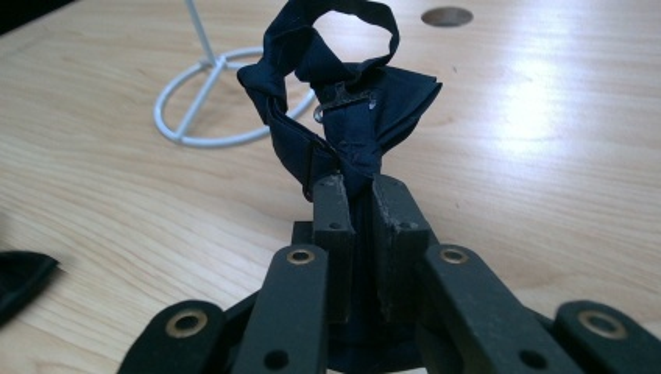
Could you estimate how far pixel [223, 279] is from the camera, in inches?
6.7 in
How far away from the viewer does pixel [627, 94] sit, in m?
0.224 m
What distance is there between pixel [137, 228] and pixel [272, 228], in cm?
8.2 cm
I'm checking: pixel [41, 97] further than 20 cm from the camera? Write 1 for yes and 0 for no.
1
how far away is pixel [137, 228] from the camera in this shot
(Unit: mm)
199 mm
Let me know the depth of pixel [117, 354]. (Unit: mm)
151 mm
